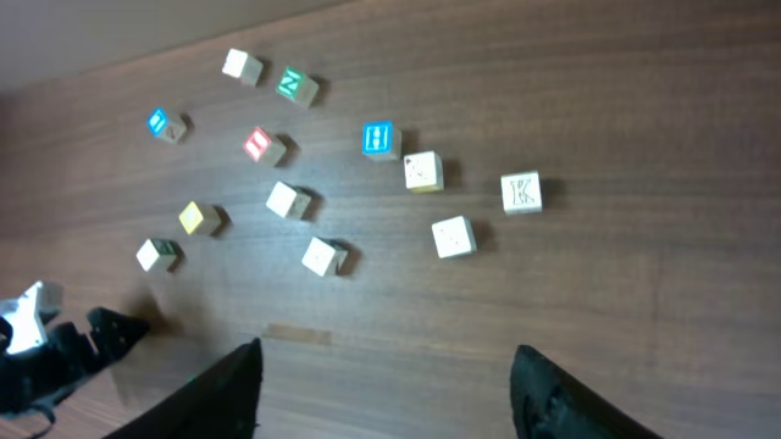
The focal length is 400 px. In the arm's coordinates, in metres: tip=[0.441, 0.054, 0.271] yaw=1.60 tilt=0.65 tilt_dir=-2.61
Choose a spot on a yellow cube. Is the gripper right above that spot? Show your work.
Yellow cube: pixel (201, 221)
Going straight down, the gripper lands at: (496, 297)
Gap right in the image: about -0.331 m
Gap up in the image: about 0.081 m
Image right, in the arm's axes = (cos(yaw), sin(yaw)) = (cos(1.60), sin(1.60)) = (-0.029, 1.000)
Image up, in the arm's axes = (-sin(yaw), cos(yaw)) = (-1.000, -0.029)
Move = gap right * image right + gap up * image up = -0.331 * (-0.029, 1.000) + 0.081 * (-1.000, -0.029) = (-0.071, -0.333) m
New position = tip + move = (0.441, 0.054) + (-0.071, -0.333) = (0.370, -0.279) m
Distance to move = sqrt((-0.071)^2 + (-0.333)^2) = 0.340 m
Lined up (within 0.02 m)? 0.340 >= 0.02, so no
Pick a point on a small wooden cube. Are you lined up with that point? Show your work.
Small wooden cube: pixel (424, 174)
Going straight down, the gripper lands at: (496, 297)
Gap right in the image: about -0.058 m
Gap up in the image: about 0.111 m
Image right, in the arm's axes = (cos(yaw), sin(yaw)) = (cos(1.60), sin(1.60)) = (-0.029, 1.000)
Image up, in the arm's axes = (-sin(yaw), cos(yaw)) = (-1.000, -0.029)
Move = gap right * image right + gap up * image up = -0.058 * (-0.029, 1.000) + 0.111 * (-1.000, -0.029) = (-0.109, -0.061) m
New position = tip + move = (0.441, 0.054) + (-0.109, -0.061) = (0.332, -0.007) m
Distance to move = sqrt((-0.109)^2 + (-0.061)^2) = 0.125 m
Lined up (within 0.02 m)? 0.125 >= 0.02, so no
